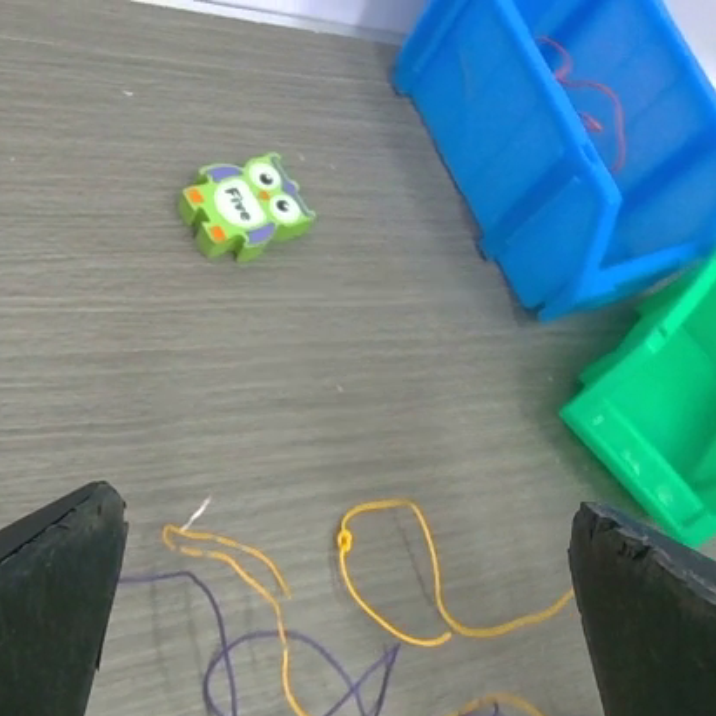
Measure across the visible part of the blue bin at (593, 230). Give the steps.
Actual size ≈ 17.6 cm
Opposite edges: (459, 187), (696, 62)
Size in the image = √((696 − 459)² + (187 − 62)²) = 268 px
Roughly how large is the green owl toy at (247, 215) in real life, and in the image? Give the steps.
Actual size ≈ 5.6 cm
Opposite edges: (221, 164), (264, 247)
Size in the image = √((264 − 221)² + (247 − 164)²) = 93 px
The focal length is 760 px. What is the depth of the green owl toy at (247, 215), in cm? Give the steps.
Distance from the camera = focal length × actual size / size in the image = 760 × 5.6 / 93 = 45.8 cm
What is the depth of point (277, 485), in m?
0.404
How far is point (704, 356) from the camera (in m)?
0.572
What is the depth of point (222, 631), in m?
0.367
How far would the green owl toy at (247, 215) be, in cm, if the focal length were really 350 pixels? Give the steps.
Distance from the camera = focal length × actual size / size in the image = 350 × 5.6 / 93 = 21.1 cm
